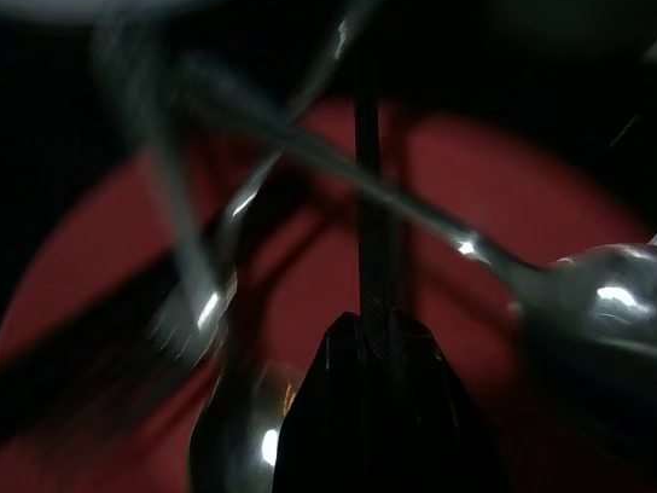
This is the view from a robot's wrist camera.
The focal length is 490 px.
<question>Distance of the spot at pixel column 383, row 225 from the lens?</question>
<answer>Maybe 121 millimetres.</answer>
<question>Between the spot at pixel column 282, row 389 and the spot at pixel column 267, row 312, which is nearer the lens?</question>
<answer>The spot at pixel column 282, row 389 is closest.</answer>
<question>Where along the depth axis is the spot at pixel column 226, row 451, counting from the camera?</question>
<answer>Around 125 millimetres.</answer>
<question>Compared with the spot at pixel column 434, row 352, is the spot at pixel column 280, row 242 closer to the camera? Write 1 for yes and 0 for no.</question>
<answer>0</answer>
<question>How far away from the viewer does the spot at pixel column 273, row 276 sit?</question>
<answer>Somewhere near 173 millimetres.</answer>
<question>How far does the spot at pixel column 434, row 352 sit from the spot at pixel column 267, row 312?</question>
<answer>roughly 90 millimetres</answer>
